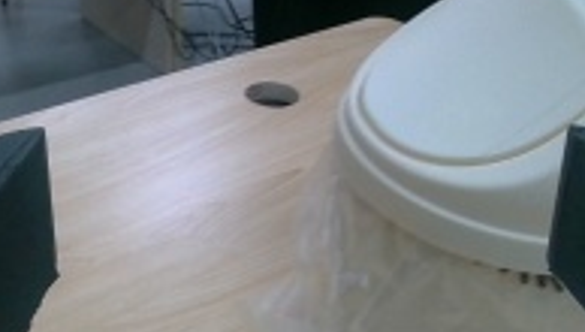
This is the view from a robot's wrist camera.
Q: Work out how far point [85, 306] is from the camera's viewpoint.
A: 357 mm
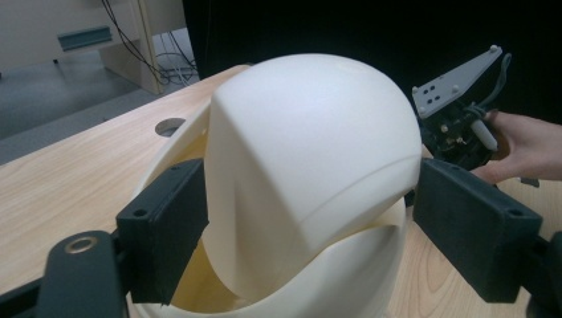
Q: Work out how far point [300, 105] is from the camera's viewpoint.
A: 89 mm
